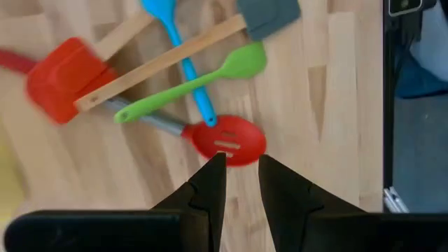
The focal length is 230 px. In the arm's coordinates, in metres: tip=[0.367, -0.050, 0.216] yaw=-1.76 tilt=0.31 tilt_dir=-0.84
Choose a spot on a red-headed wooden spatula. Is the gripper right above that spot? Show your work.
Red-headed wooden spatula: at (67, 70)
Going straight down, the gripper lands at: (205, 126)
Error right in the picture ≈ -0.148 m
Error up in the picture ≈ 0.066 m
Picture right, in the arm's axes = (cos(yaw), sin(yaw)) = (cos(-1.76), sin(-1.76)) = (-0.188, -0.982)
Picture up, in the arm's axes = (-sin(yaw), cos(yaw)) = (0.982, -0.188)
Move = error right × picture right + error up × picture up = -0.148 × (-0.188, -0.982) + 0.066 × (0.982, -0.188) = (0.093, 0.133) m
New position = tip + move = (0.367, -0.050) + (0.093, 0.133) = (0.460, 0.083) m
Distance to move = √(0.093² + 0.133²) = 0.162 m
Lined up (within 0.02 m)? 0.162 ≥ 0.02, so no
